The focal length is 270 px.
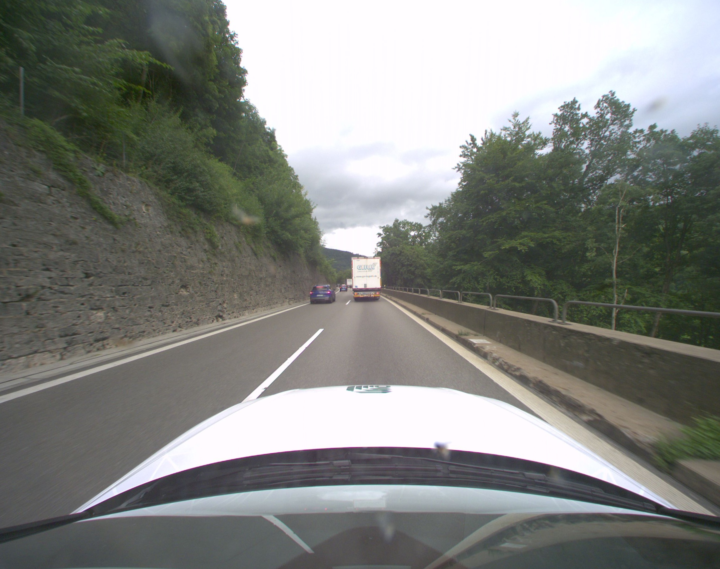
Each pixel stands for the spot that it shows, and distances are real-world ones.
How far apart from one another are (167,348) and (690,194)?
3413cm

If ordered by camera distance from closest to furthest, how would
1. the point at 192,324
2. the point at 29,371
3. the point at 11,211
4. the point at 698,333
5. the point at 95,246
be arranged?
the point at 29,371 < the point at 11,211 < the point at 95,246 < the point at 192,324 < the point at 698,333

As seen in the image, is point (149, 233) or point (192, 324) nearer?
point (149, 233)

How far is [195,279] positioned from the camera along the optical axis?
411 inches

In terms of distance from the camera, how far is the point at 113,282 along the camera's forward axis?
7006mm

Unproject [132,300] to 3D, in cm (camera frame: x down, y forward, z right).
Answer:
(49, 745, -642)

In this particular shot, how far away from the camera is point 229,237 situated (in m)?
14.1

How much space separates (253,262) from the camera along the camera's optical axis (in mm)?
16423

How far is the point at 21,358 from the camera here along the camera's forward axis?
15.9ft

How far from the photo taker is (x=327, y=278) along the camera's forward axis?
51.9 metres

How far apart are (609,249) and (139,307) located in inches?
1288

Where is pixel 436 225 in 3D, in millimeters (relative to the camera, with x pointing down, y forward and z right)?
(-7973, 37964, 10097)

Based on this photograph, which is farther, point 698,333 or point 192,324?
point 698,333

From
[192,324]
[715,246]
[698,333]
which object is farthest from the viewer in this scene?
[698,333]

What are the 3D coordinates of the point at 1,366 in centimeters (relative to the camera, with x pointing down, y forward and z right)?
(140, 454, -613)

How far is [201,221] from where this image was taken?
1168cm

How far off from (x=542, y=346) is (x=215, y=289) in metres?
11.8

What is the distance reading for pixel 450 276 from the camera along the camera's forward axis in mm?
29287

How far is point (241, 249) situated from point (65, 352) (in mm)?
10071

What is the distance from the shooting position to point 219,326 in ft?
33.5

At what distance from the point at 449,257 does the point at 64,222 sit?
26.0 m

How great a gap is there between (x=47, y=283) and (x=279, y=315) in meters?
9.05
